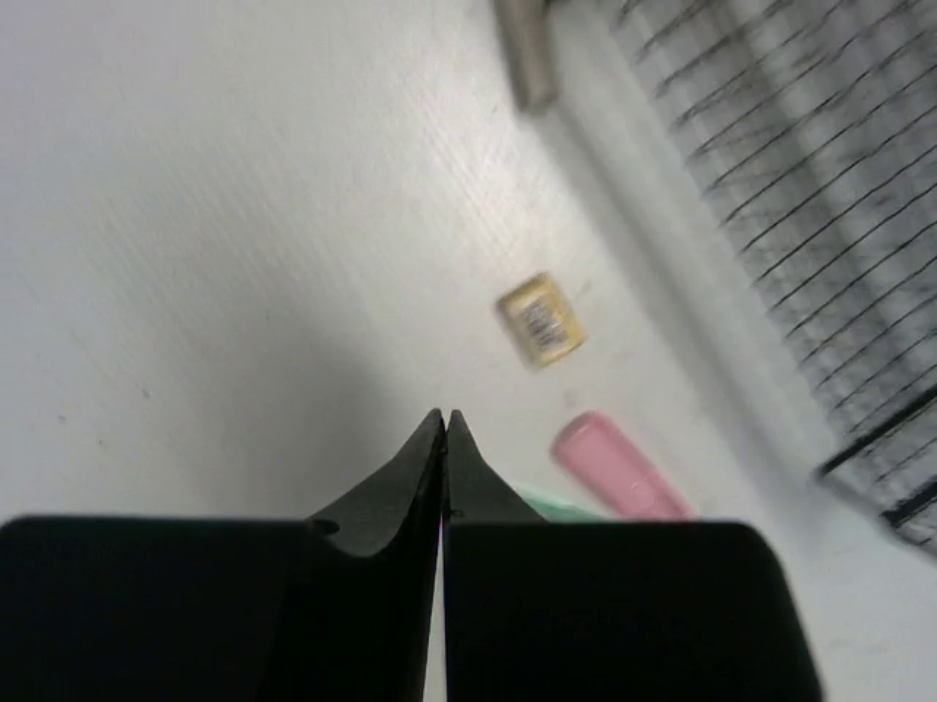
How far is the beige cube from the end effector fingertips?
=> 3.8 inches
